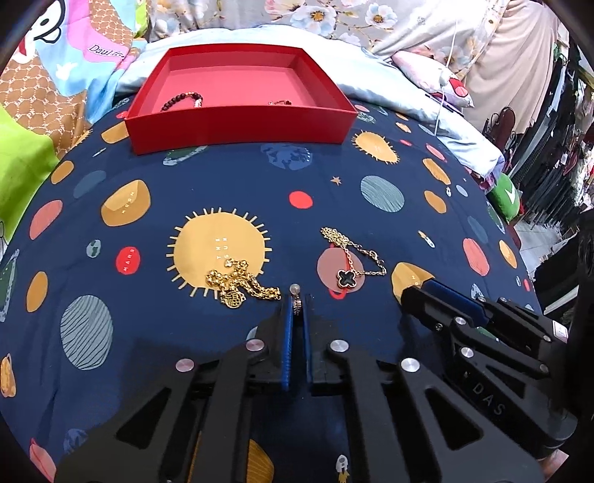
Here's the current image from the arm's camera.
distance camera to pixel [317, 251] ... 16 centimeters
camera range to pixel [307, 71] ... 30 centimeters
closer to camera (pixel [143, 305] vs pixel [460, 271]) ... Pixel [143, 305]
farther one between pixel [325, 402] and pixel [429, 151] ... Pixel [429, 151]
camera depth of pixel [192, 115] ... 17 centimeters
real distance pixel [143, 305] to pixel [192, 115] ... 16 centimeters
